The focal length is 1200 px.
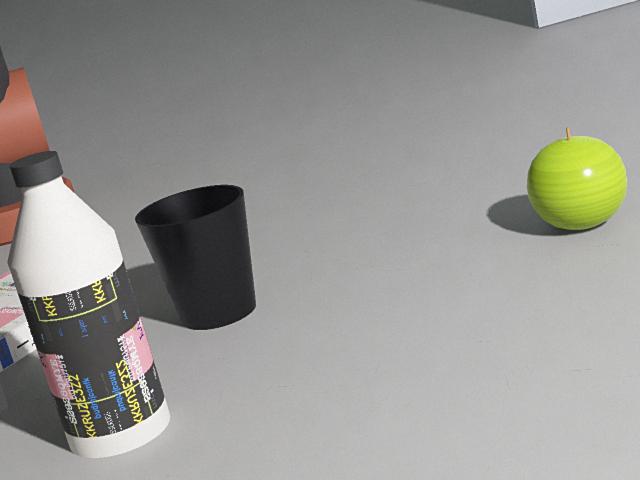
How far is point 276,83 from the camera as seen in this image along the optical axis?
1749mm

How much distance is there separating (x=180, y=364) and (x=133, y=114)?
37.60 inches

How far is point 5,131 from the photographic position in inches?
49.48

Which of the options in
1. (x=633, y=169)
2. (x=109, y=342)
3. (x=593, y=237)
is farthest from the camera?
(x=633, y=169)

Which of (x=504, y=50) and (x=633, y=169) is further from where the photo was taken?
(x=504, y=50)

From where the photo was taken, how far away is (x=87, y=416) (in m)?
0.758

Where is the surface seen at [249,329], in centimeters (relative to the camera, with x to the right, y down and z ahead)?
(-5.4, 6.8, 91.0)

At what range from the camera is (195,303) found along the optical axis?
91.8cm

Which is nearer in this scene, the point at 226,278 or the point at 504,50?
the point at 226,278

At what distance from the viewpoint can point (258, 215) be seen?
1172mm

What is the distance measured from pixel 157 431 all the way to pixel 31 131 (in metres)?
0.578

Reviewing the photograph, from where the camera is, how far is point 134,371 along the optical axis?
761 mm

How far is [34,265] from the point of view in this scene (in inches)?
28.55

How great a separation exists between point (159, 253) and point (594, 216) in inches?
13.11

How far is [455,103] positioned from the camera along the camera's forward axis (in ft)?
4.611

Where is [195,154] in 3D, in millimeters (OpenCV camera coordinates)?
(-152, -104, 1460)

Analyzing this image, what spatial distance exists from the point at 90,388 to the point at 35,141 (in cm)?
58.0
